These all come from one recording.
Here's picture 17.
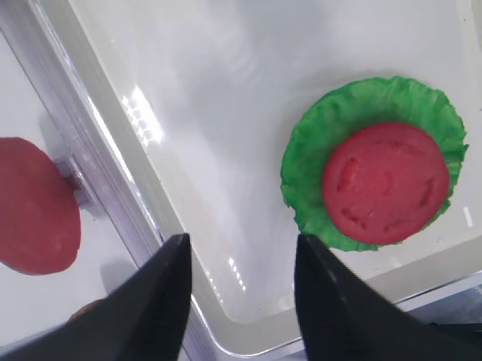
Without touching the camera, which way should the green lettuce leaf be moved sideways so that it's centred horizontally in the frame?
Left.
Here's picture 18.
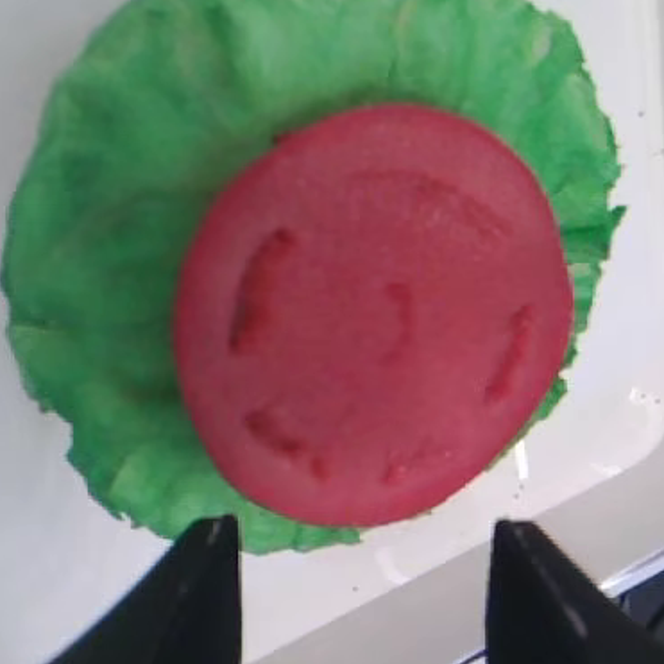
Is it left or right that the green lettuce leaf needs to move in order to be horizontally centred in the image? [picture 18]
Right.
